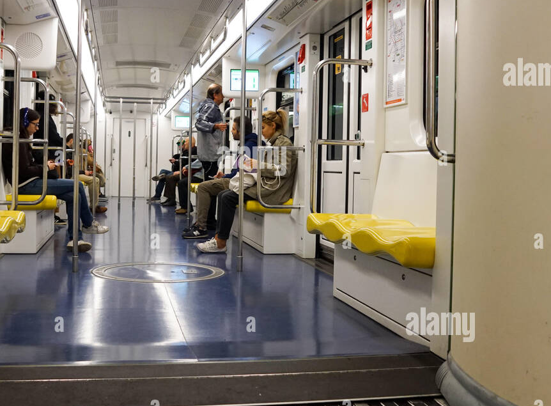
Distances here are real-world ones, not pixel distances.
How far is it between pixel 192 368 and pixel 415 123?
2405 mm

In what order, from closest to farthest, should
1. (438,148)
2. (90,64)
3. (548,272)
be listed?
(548,272)
(438,148)
(90,64)

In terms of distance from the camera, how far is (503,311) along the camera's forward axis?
1741 millimetres

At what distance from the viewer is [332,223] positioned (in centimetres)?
337

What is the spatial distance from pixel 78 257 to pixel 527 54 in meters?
3.88

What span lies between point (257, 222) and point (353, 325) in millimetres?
2987

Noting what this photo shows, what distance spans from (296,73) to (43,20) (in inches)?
101

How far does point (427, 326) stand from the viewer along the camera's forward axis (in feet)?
8.60

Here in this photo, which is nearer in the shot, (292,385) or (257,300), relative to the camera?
(292,385)

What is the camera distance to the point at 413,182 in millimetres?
3609

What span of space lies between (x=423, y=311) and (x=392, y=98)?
75.0 inches

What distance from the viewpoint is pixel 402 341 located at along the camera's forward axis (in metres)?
2.72

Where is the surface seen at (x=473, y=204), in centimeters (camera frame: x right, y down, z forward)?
(66, 0, 190)

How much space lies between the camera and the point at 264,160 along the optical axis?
5.53 metres

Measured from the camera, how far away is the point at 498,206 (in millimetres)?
1766

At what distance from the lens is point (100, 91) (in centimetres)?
1146

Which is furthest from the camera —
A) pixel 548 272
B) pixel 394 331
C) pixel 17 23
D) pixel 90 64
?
pixel 90 64

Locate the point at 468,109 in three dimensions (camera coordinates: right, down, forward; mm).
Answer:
(661, -324, 1939)

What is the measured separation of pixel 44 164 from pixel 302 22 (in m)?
2.62

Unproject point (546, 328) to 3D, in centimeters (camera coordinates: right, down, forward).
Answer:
(75, 35, 160)

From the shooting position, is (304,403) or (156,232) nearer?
(304,403)

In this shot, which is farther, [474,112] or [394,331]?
[394,331]

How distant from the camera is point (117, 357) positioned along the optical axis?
229 centimetres
